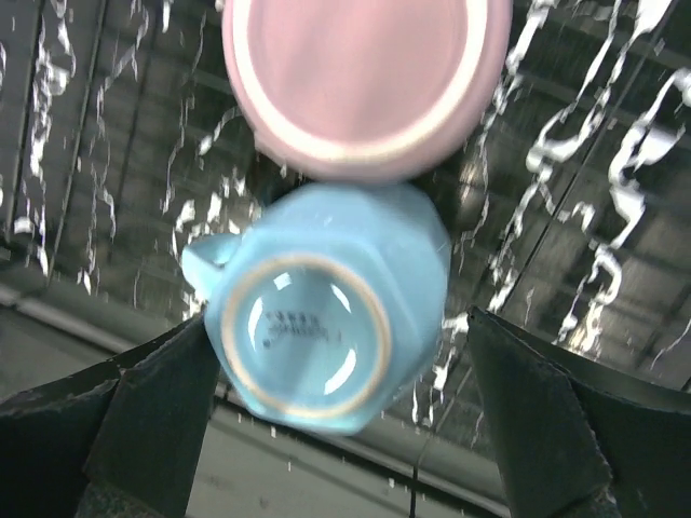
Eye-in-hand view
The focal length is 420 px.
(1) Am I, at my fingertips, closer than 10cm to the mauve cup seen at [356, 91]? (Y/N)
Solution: Y
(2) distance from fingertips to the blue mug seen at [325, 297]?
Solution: Around 41mm to the blue mug seen at [325, 297].
